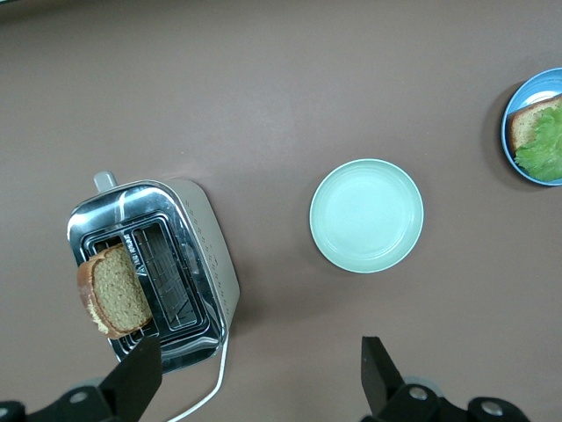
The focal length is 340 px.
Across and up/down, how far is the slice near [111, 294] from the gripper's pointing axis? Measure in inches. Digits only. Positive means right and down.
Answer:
[-7.6, 2.1]
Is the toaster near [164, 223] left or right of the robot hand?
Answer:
left
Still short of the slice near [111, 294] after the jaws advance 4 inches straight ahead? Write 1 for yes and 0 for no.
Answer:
1
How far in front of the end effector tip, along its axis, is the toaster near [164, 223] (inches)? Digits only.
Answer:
10.2
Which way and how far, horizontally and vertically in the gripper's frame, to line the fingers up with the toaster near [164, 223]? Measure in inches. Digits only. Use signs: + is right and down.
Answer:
[-5.4, -1.1]
